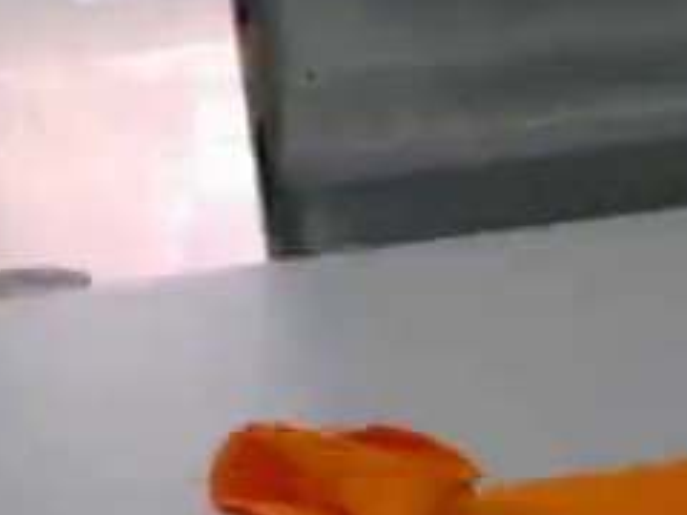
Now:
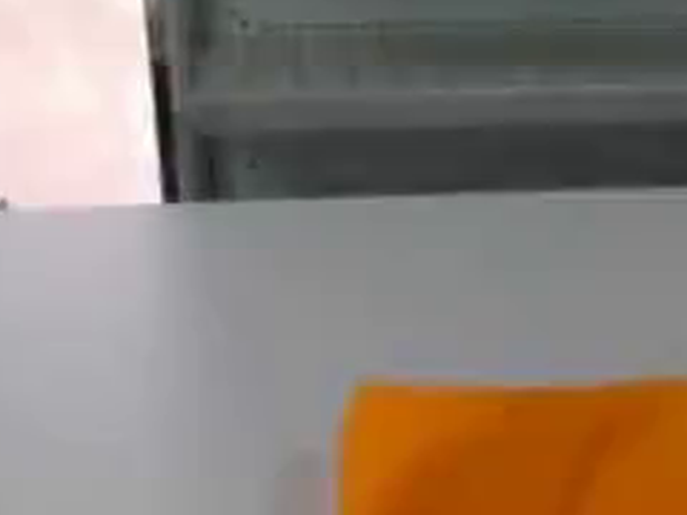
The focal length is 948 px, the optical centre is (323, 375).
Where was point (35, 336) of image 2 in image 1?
[265, 393]
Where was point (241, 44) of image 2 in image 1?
[310, 96]
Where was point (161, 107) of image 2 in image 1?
[263, 163]
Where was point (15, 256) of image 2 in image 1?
[206, 319]
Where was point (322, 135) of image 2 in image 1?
[391, 179]
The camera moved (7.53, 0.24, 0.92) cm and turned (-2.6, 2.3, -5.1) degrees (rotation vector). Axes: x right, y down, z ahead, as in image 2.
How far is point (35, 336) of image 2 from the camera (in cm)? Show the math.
Same point in image 1: (265, 393)
Lens distortion: small
Corrected for the turn = (265, 393) rotated by (2.6, -2.3, 5.1) degrees = (227, 343)
Parallax in x = 227 − 35 = 192 px
Pixels from centre = 227 − 323 = -96 px
Depth = (focal length × move right − pixels from centre × move ahead) ÷ parallax = (948 × 7.53 − (-96) × 0.92) ÷ 192 = (7138.44 − (-88.32)) ÷ 192 = 7226.76 ÷ 192 = 37.6 cm
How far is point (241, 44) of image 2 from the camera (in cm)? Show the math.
Same point in image 1: (310, 96)
Lens distortion: small
Corrected for the turn = (310, 96) rotated by (2.6, -2.3, 5.1) degrees = (299, 47)
Parallax in x = 299 − 241 = 58 px
Pixels from centre = 299 − 323 = -24 px
Depth = (focal length × move right − pixels from centre × move ahead) ÷ parallax = (948 × 7.53 − (-24) × 0.92) ÷ 58 = (7138.44 − (-22.08)) ÷ 58 = 7160.52 ÷ 58 = 123.5 cm
